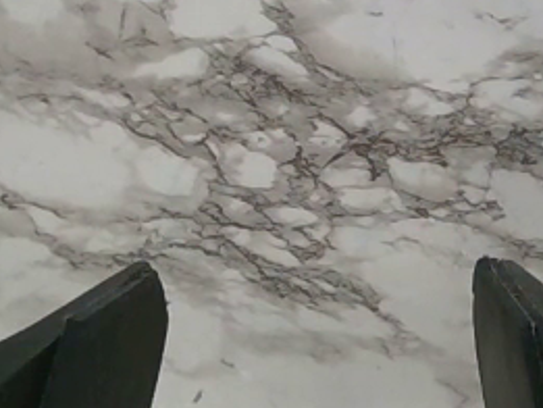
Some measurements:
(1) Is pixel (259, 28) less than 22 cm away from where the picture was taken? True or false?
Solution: false
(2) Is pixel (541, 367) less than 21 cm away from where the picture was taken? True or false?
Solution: true
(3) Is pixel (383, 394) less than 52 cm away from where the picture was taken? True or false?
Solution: true
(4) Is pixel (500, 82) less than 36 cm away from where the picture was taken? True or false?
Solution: false
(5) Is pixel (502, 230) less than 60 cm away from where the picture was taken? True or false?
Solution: true
